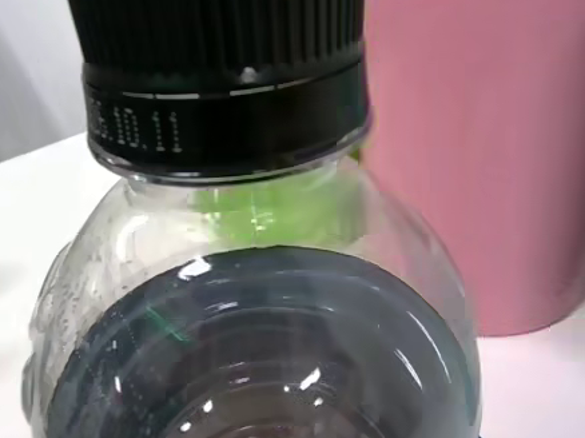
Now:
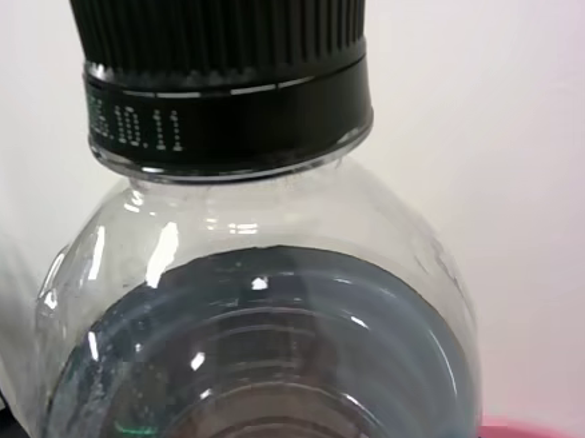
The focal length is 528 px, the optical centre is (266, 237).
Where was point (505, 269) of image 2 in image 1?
out of view
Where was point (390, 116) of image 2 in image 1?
out of view
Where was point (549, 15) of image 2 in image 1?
out of view
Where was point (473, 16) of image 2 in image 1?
out of view
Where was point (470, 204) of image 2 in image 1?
out of view
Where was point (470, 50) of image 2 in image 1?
out of view
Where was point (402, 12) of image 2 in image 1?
out of view
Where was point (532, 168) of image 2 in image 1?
out of view
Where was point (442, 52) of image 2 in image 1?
out of view
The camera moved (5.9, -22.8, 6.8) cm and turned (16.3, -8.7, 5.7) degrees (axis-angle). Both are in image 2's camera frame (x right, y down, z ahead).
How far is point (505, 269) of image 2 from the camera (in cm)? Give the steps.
Match in image 1: out of view, so can't triangulate
Depth by eye ≈ 28.0 cm
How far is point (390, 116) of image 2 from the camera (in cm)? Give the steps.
Match in image 1: out of view, so can't triangulate
Depth by eye ≈ 30.2 cm
